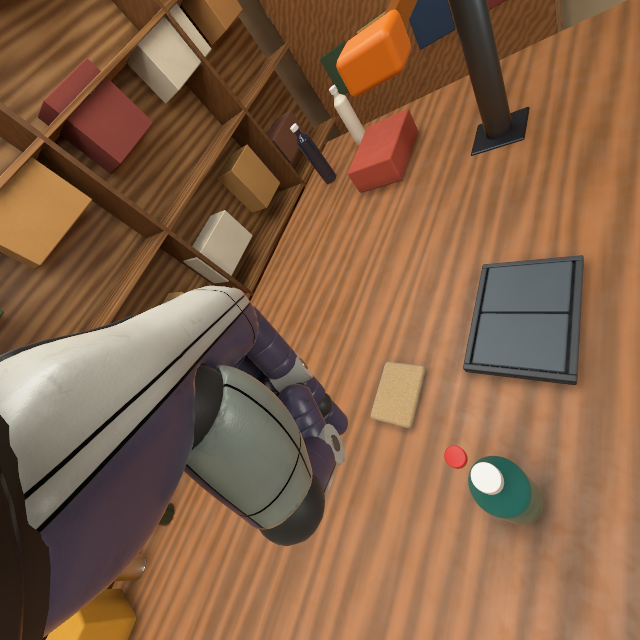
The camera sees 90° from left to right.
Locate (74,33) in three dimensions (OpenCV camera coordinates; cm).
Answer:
(-110.8, -129.4, 143.3)

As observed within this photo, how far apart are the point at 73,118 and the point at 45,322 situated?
2.782 ft

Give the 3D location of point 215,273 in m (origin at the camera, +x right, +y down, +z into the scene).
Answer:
(-0.577, -0.257, 1.753)

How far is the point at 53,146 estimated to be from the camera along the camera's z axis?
47.61 inches

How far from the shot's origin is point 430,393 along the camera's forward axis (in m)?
0.68

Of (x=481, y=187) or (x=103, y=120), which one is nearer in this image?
(x=481, y=187)

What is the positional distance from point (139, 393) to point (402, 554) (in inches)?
26.32

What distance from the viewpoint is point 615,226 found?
24.54 inches

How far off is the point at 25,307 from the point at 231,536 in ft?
4.22

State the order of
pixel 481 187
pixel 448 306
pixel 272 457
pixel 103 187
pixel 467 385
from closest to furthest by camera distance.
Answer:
pixel 272 457
pixel 467 385
pixel 448 306
pixel 481 187
pixel 103 187

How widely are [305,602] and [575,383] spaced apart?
25.29 inches

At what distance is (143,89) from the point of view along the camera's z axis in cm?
164.9

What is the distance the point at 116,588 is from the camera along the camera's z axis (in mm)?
945

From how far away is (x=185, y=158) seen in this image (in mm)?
1818

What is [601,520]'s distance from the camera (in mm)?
444

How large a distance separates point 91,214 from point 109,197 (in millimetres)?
174

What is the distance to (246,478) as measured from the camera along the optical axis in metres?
0.08

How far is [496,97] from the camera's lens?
84.0cm

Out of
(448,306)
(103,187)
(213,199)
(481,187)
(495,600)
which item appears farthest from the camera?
(213,199)

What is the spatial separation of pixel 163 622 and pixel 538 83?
179.7 cm

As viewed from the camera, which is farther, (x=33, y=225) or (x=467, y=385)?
(x=33, y=225)

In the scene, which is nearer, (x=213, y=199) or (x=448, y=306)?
(x=448, y=306)

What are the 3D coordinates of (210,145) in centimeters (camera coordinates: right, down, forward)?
(-65.1, -103.7, 188.8)
